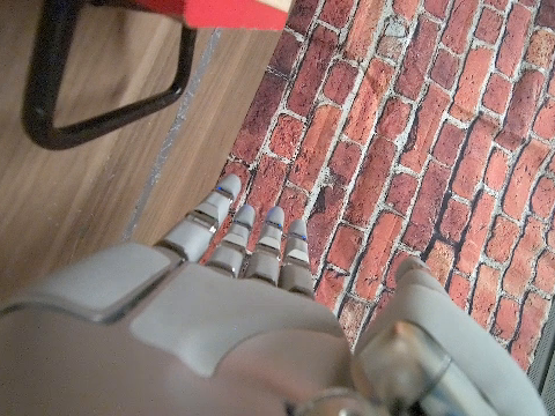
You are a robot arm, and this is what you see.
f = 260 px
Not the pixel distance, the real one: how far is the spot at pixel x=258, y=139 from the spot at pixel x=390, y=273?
Around 391 millimetres.

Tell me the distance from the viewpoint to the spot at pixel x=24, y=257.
Its depth is about 164 millimetres.

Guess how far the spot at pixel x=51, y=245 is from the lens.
Its depth is about 181 millimetres.

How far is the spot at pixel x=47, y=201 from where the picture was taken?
I'd estimate 164 millimetres.

